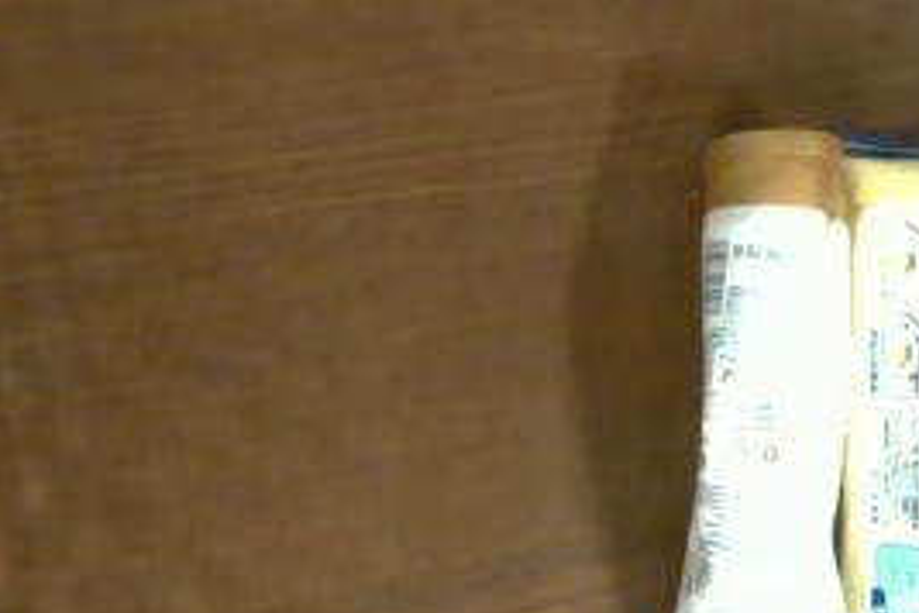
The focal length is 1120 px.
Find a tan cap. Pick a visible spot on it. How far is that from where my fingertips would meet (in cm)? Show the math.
Where the fingertips would meet: at (459, 574), depth ≈ 9.5 cm
Tan cap: at (783, 163), depth ≈ 37.0 cm
Ahead = object depth - fingertip depth = 37.0 - 9.5 = 27.5 cm
Right of the fingertips ≈ 10.4 cm
Down from the fingertips ≈ -3.9 cm
Distance = √(ahead² + right² + down²) = √(27.5² + 10.4² + (-3.9)²) = 29.7 cm
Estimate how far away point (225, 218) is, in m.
0.409
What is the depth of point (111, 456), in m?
0.393
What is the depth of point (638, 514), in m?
0.403
